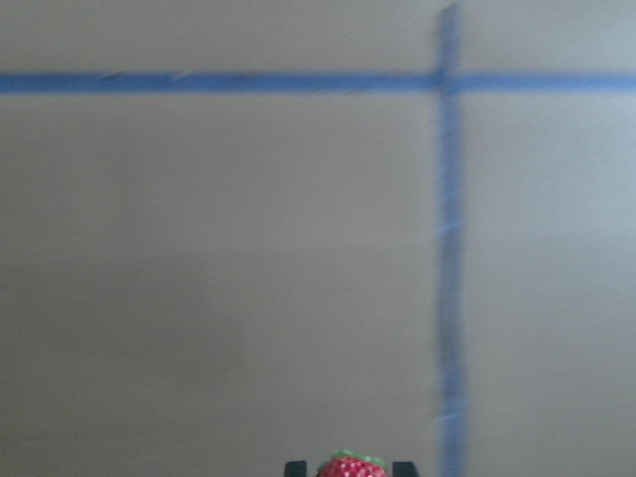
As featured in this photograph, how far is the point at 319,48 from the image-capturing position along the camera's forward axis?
230mm

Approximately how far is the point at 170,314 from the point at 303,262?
0.218ft

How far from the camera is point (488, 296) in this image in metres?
0.239

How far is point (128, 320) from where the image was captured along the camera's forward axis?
0.211 meters

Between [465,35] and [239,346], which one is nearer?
[239,346]

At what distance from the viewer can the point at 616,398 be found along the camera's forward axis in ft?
0.824

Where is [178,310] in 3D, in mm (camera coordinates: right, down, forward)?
(-65, 32, 214)

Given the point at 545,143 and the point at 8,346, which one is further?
the point at 545,143

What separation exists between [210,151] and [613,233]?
0.714 feet

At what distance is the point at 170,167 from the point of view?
8.53 inches

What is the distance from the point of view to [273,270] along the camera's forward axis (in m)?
0.222

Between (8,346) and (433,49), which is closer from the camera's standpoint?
(8,346)

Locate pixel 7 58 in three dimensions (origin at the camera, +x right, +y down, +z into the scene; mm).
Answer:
(-141, -83, 208)

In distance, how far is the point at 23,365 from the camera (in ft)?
0.665

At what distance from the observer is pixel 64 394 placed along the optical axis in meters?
0.205

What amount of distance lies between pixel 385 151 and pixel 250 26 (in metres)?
0.090

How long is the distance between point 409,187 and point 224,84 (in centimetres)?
10.4

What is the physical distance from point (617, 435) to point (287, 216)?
0.216m

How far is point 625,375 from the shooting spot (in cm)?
25.2

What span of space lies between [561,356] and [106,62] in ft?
0.885

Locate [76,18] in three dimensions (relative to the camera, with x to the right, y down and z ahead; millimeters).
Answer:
(-112, -103, 213)
